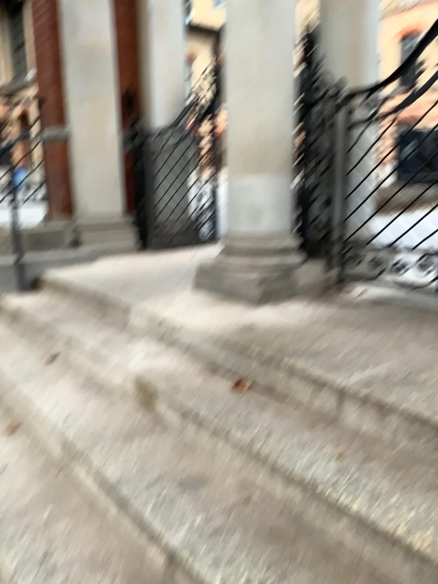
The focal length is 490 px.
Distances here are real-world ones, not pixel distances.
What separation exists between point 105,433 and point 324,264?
67.9 inches

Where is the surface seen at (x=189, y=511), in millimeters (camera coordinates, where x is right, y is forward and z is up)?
(-84, 1419, -658)

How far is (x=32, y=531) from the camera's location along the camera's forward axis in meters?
1.55

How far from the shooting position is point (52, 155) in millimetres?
4324

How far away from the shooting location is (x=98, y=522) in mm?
1580

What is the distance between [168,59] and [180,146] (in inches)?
30.9

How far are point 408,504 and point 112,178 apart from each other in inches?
150

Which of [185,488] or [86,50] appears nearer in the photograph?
[185,488]

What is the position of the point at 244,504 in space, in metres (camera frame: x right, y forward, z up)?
(0.08, 1.44, -0.65)

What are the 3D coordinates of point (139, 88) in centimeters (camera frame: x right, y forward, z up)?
(-75, 459, 186)

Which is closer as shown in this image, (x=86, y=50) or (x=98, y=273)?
(x=98, y=273)

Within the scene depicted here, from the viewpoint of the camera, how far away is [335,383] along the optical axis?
5.30ft

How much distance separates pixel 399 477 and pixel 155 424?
95cm

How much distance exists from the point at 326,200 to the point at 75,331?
1716 millimetres

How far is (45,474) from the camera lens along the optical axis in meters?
1.85

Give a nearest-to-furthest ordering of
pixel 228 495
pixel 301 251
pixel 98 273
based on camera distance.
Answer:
pixel 228 495, pixel 301 251, pixel 98 273

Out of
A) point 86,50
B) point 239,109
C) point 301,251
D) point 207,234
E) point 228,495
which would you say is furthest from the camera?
point 207,234

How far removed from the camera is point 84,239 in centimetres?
430

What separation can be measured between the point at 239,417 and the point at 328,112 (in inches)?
80.8

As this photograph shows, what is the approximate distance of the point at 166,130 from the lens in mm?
4691

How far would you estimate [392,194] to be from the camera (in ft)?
8.28

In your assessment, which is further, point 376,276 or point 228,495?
point 376,276

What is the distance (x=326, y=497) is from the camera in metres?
1.30
